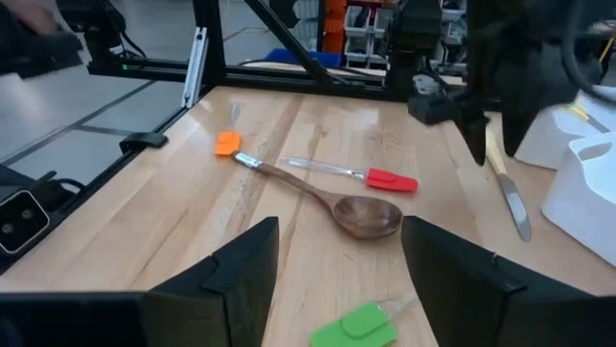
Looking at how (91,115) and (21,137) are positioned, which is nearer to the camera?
(21,137)

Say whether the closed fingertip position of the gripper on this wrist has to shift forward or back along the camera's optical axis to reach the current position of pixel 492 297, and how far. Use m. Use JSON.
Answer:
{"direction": "back", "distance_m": 0.048}

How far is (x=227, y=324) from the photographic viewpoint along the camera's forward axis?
0.060m

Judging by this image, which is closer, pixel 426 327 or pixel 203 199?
pixel 426 327

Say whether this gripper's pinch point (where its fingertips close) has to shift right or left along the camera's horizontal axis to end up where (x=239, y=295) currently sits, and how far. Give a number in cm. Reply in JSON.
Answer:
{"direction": "left", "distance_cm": 2.5}

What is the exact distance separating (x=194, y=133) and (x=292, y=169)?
0.169m

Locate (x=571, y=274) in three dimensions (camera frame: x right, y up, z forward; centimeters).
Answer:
(23.5, -8.8, 27.7)

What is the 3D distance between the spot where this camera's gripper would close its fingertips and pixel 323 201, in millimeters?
226

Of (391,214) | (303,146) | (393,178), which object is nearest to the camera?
(391,214)

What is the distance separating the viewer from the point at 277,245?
0.333ft

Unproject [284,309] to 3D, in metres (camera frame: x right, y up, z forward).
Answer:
(-0.019, -0.104, 0.241)

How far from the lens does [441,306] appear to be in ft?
0.265

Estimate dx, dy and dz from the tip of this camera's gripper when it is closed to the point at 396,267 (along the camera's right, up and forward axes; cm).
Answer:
(6.7, -6.3, 16.8)

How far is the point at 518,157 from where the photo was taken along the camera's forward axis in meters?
0.430

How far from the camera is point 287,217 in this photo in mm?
324

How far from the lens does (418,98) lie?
13.02 inches

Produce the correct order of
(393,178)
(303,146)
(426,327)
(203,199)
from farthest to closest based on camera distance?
(303,146)
(393,178)
(203,199)
(426,327)

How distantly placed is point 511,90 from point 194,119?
42.6 cm

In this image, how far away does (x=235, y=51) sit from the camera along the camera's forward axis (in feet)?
10.302

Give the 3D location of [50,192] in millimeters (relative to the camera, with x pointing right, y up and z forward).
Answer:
(-254, -16, 303)

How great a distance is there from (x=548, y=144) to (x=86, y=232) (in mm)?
541

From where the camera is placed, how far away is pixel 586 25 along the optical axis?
21.8 centimetres

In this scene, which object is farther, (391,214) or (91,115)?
(91,115)

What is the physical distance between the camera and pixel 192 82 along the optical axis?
54.8cm

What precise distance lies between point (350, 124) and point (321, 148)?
90 mm

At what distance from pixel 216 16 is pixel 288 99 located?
19.0 centimetres

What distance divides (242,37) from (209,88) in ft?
10.663
